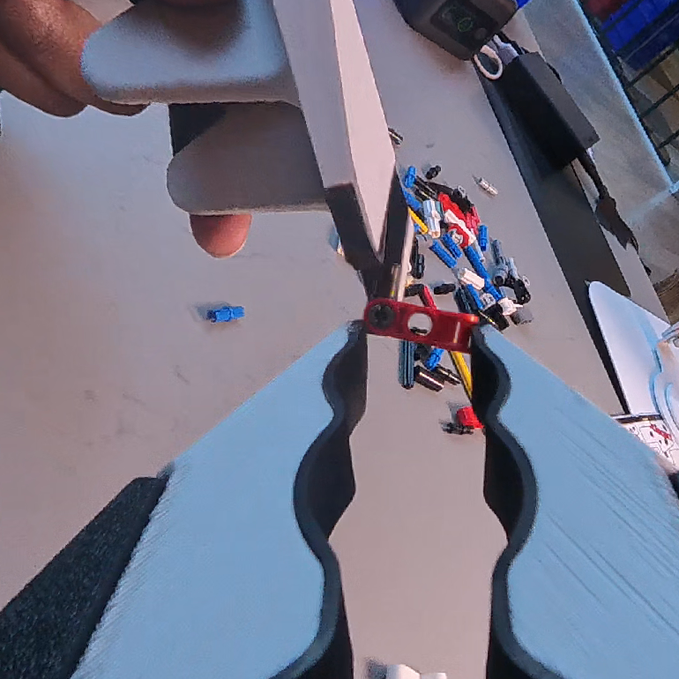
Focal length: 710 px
1. Length of the straight line joining pixel (646,377) and pixel (160,646)?
Options: 0.51m | 0.33m | 0.79m | 0.21m
0.51m
2. What is the distance between the camera and pixel (477,525)?
Options: 0.31m | 0.63m | 0.15m | 0.07m
0.31m
3. Compared with pixel (534,639), is pixel (223,88) farther from the camera?
Options: Yes | No
Yes
4. How far back from the lens is pixel (565,60)?
Options: 3.88m | 0.45m | 1.89m | 0.92m
3.88m
5. Pixel (636,523) is how far from the camera?
Options: 0.08m | 0.05m | 0.03m
0.08m
